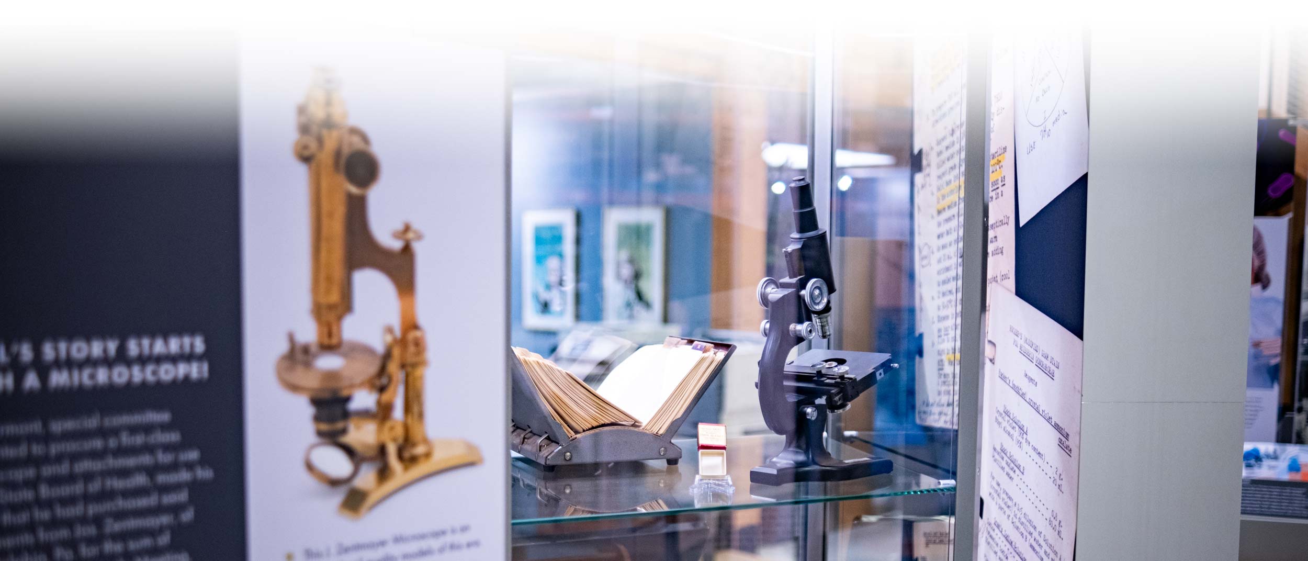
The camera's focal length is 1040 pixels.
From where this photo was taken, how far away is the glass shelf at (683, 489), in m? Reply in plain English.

Seen from the camera, the glass shelf at (683, 489) lies at a depth of 0.998 meters.

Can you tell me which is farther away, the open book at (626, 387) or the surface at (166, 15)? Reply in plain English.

Comparing how far the open book at (626, 387) and the surface at (166, 15) are from the camera, the farther is the open book at (626, 387).

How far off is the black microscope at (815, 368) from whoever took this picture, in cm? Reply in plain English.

The z-distance from the camera to the black microscope at (815, 368) is 113.1 centimeters.

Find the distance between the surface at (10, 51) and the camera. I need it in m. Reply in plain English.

Relative to the camera, the surface at (10, 51) sits at a depth of 0.603 meters.

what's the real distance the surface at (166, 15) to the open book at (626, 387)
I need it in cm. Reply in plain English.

Measured in 3D, the distance from the surface at (166, 15) to the open book at (626, 387) is 62.0 centimeters.

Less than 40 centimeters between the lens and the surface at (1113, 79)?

No

